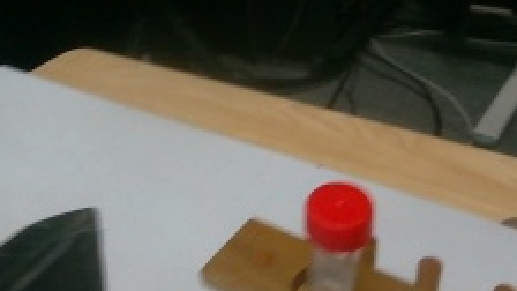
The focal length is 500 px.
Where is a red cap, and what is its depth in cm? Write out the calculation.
Location: (338, 204)
Endpoints: (338, 183), (338, 250)
Size in the image = 250 − 183 = 67 px
Real size ≈ 2.1 cm
Depth = focal length × real size / size in the image = 500 × 2.1 / 67 = 15.7 cm
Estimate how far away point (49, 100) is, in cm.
48.3
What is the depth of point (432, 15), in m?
1.74
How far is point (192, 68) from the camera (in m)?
1.59
